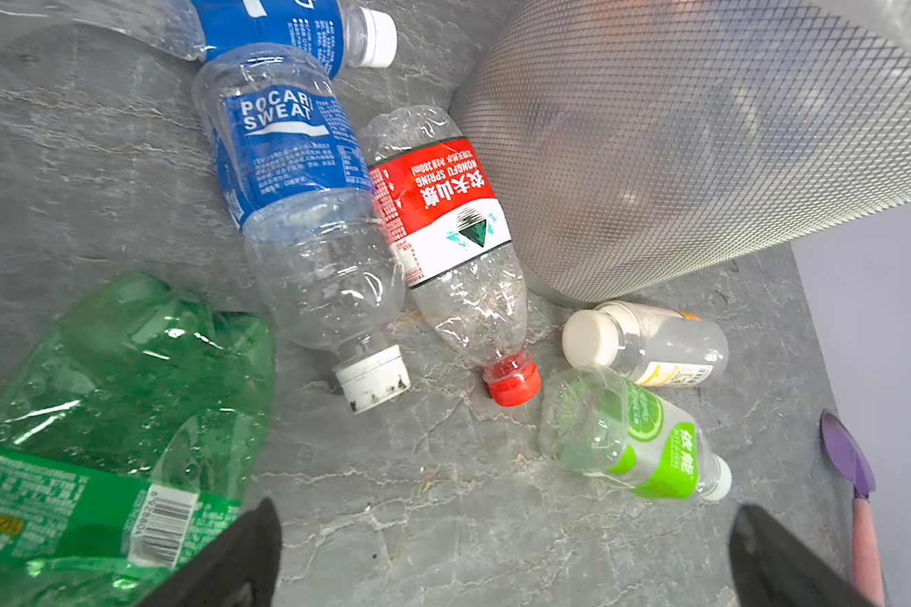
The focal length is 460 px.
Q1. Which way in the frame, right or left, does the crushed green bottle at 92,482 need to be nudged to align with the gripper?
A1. Right

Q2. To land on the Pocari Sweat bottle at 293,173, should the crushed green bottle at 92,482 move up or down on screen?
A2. Up

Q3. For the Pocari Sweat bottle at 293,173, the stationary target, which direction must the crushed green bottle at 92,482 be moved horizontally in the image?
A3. Right

